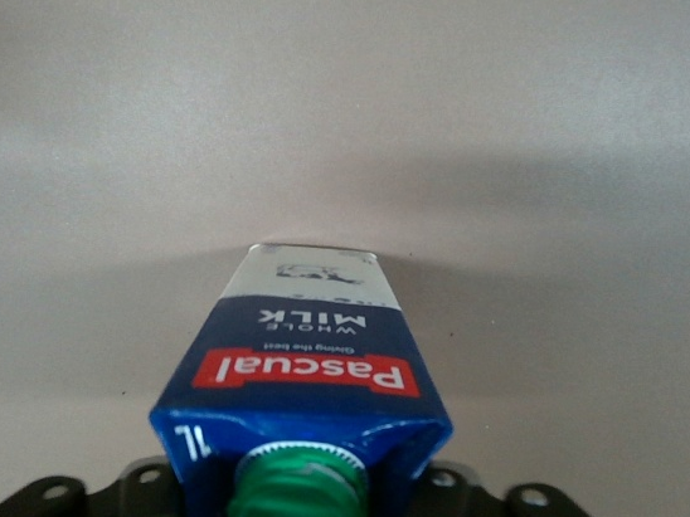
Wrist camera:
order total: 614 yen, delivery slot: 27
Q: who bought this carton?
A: i can't tell who bought it from a photo.
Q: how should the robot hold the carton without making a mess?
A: grip it gently by the sides and keep it upright so it doesn't get squashed or spill.
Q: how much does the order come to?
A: the order comes to 614 yen.
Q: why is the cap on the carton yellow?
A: it's not yellow, it's green.
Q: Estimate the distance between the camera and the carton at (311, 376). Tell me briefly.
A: Approximately 12.6 centimeters.
